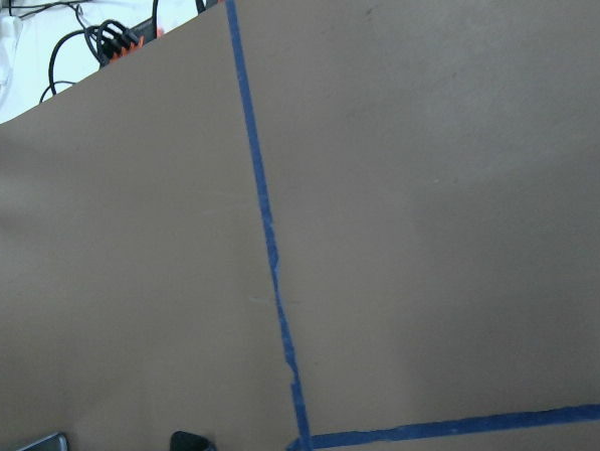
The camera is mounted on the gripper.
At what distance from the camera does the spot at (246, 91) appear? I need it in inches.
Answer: approx. 16.7 in
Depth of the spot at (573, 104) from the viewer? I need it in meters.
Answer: approx. 0.312 m
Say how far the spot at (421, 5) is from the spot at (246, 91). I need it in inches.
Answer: approx. 6.5 in
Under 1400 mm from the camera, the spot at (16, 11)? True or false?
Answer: true
